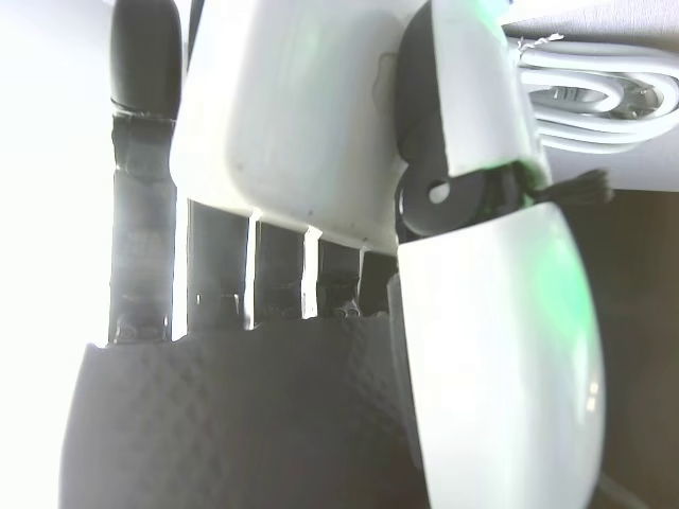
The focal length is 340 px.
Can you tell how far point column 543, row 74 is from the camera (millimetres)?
176 mm.

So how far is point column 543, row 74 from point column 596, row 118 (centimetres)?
5.2 cm.

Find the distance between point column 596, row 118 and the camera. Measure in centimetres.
19.6 cm.

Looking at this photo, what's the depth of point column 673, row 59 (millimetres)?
160 mm.

